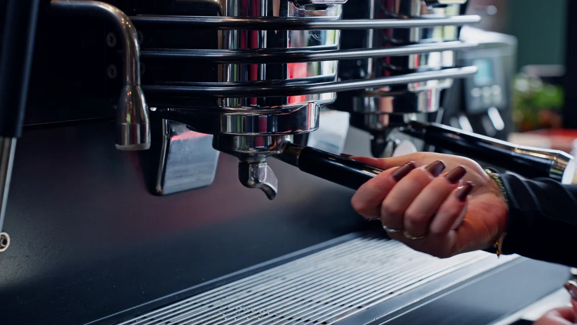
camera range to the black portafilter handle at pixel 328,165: 30 inches
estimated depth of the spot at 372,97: 37 inches
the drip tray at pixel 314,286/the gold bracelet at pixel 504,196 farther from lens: the drip tray
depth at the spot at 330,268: 39 inches
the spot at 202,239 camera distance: 37 inches
